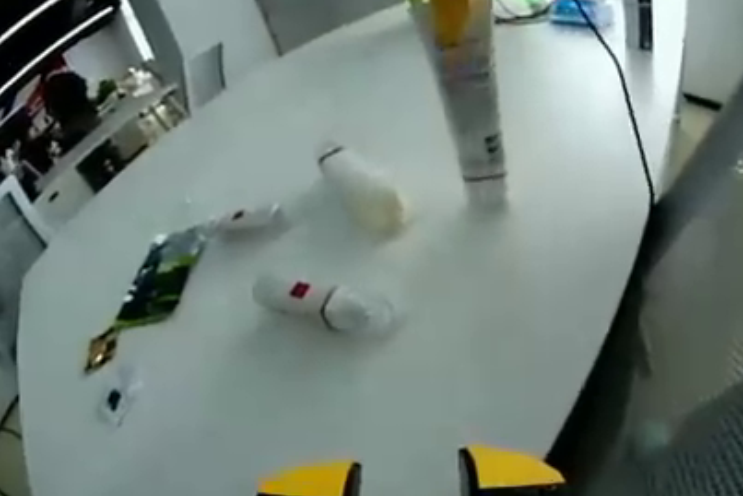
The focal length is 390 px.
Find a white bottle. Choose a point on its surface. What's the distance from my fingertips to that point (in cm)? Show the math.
Where the fingertips would meet: pixel (405, 425), depth ≈ 12.4 cm
White bottle: pixel (375, 205), depth ≈ 34.4 cm
Ahead = object depth - fingertip depth = 34.4 - 12.4 = 22.0 cm
Right of the fingertips ≈ -3.1 cm
Down from the fingertips ≈ -11.2 cm
Total distance = √(ahead² + right² + down²) = √(22.0² + (-3.1)² + (-11.2)²) = 24.9 cm
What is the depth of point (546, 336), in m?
0.249
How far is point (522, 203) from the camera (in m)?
0.340
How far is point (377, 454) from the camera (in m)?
0.223
